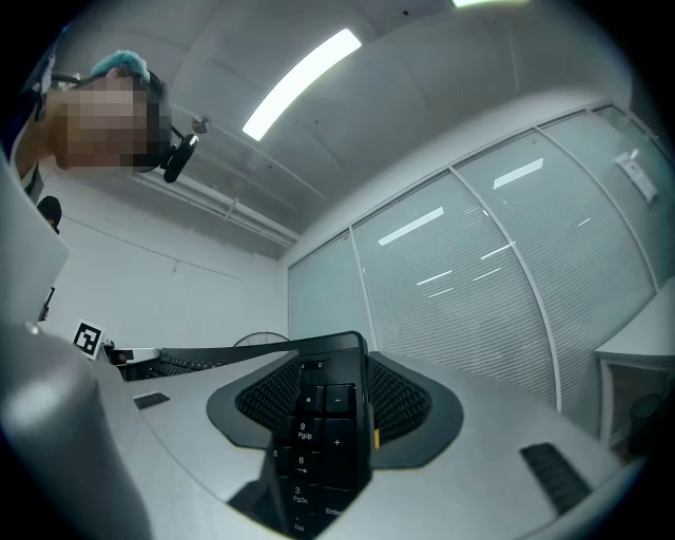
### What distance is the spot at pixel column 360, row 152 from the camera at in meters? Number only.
1.52

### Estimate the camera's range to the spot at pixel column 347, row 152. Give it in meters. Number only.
1.52

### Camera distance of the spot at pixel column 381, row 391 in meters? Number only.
0.08

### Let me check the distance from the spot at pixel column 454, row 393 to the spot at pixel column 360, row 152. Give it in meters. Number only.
2.01

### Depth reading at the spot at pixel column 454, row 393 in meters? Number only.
0.05

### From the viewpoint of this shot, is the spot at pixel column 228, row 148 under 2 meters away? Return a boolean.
true

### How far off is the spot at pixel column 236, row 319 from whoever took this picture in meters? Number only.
1.28

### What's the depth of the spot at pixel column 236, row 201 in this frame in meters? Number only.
1.24

